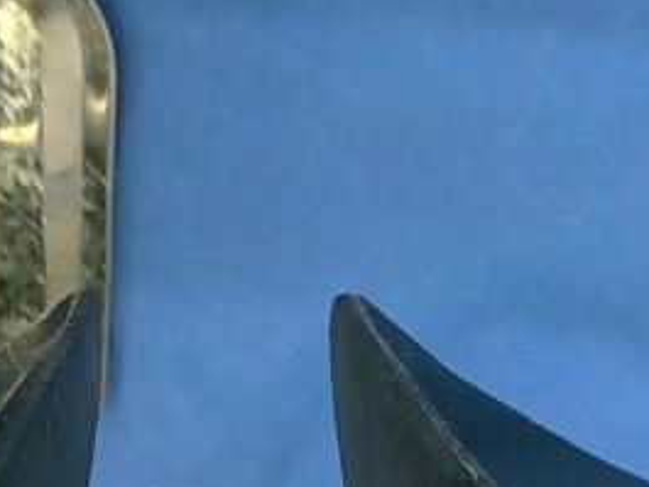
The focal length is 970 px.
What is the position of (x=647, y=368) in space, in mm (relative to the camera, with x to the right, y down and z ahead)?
(81, 31, 253)

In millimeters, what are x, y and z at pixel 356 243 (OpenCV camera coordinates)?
(8, 0, 242)

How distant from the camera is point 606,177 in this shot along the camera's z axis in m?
0.225

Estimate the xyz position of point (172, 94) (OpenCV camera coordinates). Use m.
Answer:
(-0.036, -0.036, 0.226)

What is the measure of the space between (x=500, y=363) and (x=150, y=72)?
0.117m

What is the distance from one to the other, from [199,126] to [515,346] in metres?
0.099

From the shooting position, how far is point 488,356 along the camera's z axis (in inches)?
10.11

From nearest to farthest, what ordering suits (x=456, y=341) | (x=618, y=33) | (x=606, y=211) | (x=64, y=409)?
1. (x=64, y=409)
2. (x=618, y=33)
3. (x=606, y=211)
4. (x=456, y=341)

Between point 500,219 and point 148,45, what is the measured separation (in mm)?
93

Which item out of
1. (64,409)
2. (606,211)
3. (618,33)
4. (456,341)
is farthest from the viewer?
(456,341)

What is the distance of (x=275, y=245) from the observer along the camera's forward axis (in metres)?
0.245

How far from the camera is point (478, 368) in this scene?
25.9 cm

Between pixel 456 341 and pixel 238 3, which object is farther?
pixel 456 341

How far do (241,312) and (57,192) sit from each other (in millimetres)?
58

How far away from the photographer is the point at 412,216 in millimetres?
237

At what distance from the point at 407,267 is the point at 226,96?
0.063 meters

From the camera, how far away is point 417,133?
0.225 meters

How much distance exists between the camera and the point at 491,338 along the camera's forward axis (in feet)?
0.832

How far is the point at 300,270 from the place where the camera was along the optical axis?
0.815 feet

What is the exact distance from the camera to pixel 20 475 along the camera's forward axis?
89mm

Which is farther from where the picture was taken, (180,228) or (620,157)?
(180,228)

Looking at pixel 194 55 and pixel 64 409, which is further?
pixel 194 55

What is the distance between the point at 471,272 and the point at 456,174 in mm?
28
